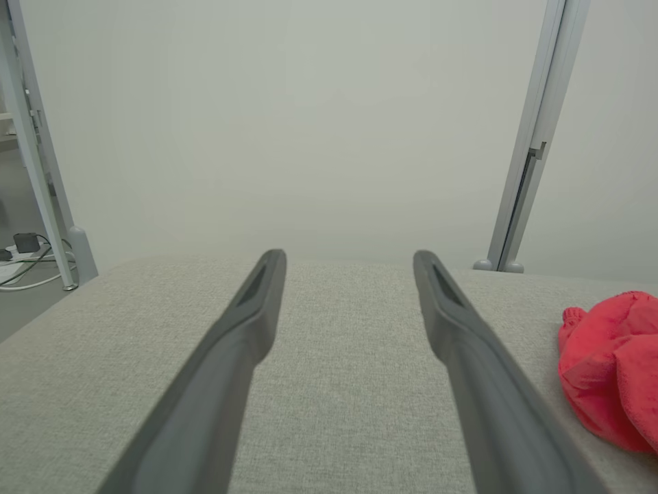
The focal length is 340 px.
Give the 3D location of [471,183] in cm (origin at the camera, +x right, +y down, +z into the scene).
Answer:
(29.0, -12.9, 65.6)

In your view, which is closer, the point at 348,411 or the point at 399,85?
the point at 348,411

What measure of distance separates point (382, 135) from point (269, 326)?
0.621 m

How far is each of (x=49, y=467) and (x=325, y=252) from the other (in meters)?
0.596

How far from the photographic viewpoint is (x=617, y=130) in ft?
1.856

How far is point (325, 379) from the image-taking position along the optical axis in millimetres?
267

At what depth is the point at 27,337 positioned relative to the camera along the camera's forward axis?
0.330 meters

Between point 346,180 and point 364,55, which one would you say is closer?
point 364,55

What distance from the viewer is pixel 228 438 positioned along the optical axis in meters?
0.067

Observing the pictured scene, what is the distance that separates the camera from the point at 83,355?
0.992ft

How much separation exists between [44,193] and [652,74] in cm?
142.0

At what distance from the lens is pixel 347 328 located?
322mm

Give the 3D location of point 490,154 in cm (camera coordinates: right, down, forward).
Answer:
(31.7, -18.1, 62.6)

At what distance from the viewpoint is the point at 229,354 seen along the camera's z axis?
0.072m

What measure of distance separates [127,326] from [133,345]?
3.3 centimetres

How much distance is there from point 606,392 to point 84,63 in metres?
0.942

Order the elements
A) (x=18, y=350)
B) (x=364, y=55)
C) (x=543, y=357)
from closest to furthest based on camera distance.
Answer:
(x=543, y=357) < (x=18, y=350) < (x=364, y=55)

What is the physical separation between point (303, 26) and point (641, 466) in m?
0.712

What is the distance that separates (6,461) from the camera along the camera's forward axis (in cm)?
21.6

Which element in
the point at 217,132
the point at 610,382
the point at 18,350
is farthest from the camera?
the point at 217,132

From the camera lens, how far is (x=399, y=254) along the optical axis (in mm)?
747

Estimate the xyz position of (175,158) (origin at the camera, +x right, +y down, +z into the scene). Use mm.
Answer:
(-328, -190, 736)

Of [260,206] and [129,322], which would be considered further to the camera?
[260,206]
